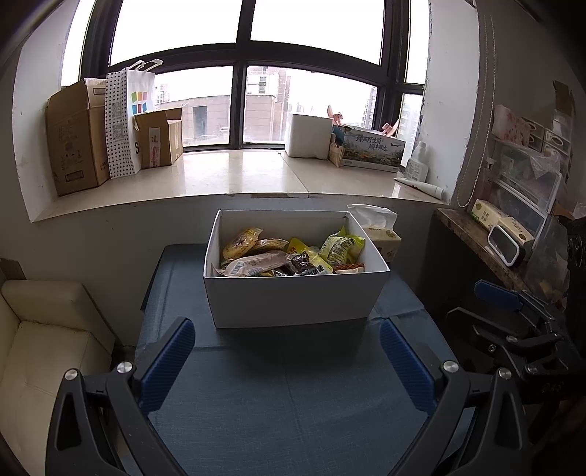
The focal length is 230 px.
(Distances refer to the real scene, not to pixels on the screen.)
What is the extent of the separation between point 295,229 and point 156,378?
1.468 feet

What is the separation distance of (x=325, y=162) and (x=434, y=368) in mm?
876

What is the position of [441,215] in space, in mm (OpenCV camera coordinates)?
(509, -128, 622)

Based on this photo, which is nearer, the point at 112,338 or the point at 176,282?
the point at 176,282

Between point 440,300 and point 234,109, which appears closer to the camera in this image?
point 234,109

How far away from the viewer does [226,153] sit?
0.83 m

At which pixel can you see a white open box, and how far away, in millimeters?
(293, 300), 340 millimeters

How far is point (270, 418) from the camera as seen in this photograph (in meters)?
0.25

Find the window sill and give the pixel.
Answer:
(238, 176)

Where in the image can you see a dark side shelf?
[483, 241]

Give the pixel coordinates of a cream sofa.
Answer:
(44, 337)

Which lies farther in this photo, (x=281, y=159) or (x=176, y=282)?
(x=281, y=159)

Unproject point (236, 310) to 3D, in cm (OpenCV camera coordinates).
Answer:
(-8.3, 8.9, 33.8)

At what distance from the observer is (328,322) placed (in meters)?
0.39

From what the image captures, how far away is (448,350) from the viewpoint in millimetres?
343

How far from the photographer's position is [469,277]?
3.360 ft

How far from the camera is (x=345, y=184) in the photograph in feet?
2.07

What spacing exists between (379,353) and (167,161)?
854 millimetres

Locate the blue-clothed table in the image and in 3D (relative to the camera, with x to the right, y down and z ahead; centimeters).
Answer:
[293, 395], at (0.6, 20.5, 28.1)

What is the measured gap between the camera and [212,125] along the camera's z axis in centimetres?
86.1

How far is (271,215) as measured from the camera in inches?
18.65

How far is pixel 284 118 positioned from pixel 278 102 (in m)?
0.09
